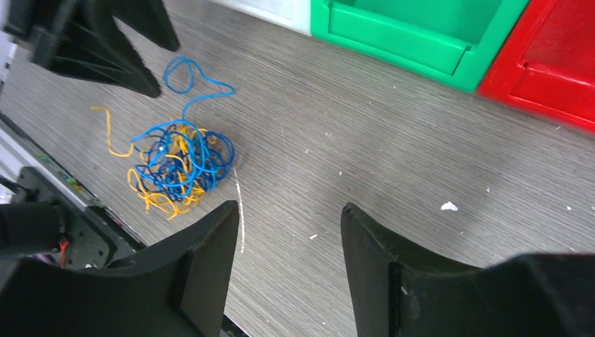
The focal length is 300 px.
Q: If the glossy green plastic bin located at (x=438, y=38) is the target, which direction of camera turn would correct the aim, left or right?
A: Right.
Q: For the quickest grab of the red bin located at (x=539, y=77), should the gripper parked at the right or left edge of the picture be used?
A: Right.
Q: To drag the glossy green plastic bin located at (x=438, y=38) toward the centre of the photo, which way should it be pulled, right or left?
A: Left.
